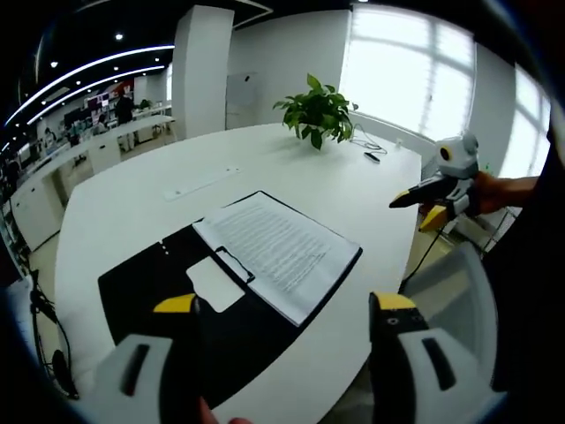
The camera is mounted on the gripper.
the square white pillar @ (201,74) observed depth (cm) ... 197
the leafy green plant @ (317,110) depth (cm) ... 78
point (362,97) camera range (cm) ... 194
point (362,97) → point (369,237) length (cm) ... 233
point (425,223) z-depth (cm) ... 20
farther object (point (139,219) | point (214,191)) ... point (214,191)
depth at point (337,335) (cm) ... 23
